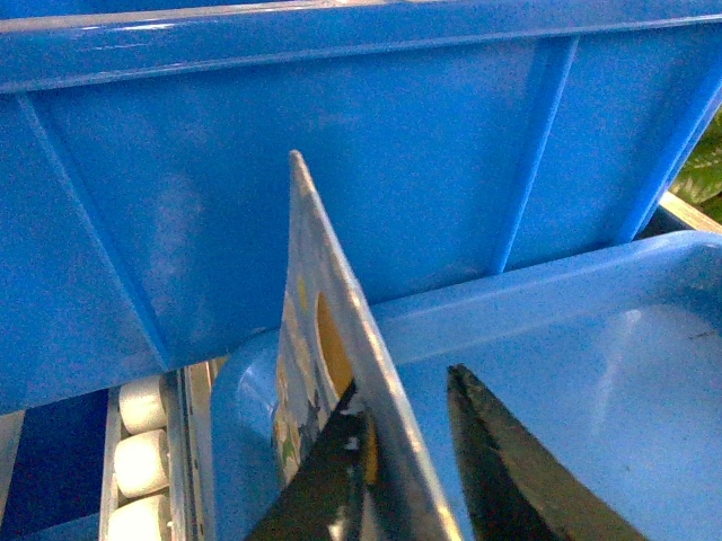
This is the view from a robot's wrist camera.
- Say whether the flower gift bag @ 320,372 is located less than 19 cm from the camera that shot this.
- yes
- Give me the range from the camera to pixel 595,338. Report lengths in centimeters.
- 26.6 cm
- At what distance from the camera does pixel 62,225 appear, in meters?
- 0.160 m
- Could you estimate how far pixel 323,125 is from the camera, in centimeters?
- 16.6 cm
